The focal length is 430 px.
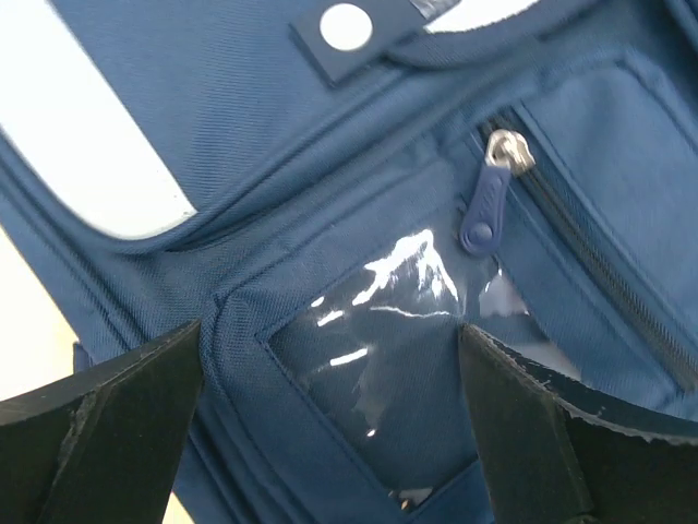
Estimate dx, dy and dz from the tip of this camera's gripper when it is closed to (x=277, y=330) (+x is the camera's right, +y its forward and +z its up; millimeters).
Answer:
(-17, -11, 4)

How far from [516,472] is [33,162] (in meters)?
0.164

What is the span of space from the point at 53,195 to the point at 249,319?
2.88 inches

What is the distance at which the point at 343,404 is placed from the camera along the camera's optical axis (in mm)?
143

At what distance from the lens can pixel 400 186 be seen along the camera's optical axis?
144mm

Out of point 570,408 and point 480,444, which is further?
point 480,444

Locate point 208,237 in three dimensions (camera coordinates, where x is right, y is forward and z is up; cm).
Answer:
(-4.8, 13.9, 0.9)

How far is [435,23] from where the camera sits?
13.0cm

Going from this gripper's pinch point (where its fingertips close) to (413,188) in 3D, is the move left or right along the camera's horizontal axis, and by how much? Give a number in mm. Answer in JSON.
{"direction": "right", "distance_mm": 28}

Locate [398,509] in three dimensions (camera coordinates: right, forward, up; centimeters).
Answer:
(1.6, 15.4, -8.9)

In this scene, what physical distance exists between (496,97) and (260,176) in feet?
0.278

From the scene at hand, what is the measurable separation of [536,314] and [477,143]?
0.205ft

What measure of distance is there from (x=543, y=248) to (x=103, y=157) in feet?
0.488

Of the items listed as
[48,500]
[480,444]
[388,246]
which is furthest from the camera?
[388,246]

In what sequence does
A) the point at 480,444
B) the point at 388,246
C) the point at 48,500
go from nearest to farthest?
1. the point at 48,500
2. the point at 480,444
3. the point at 388,246

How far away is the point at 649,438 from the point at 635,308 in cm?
10.1

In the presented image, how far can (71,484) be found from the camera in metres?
0.077

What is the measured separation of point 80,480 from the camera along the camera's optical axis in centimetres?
7.9

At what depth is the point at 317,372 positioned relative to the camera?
0.141 metres

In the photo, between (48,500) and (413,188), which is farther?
(413,188)

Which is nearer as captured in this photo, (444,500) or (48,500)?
(48,500)

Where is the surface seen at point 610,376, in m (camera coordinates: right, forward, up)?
(0.088, 0.145, -0.038)

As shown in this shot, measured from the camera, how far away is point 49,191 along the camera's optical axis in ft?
0.437

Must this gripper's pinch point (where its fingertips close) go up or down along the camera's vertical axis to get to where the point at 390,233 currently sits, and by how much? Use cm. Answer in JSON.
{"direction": "up", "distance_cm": 3.5}

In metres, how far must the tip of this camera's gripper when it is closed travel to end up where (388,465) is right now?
0.050

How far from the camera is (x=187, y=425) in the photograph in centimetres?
12.7

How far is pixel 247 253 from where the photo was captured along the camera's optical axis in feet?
0.456
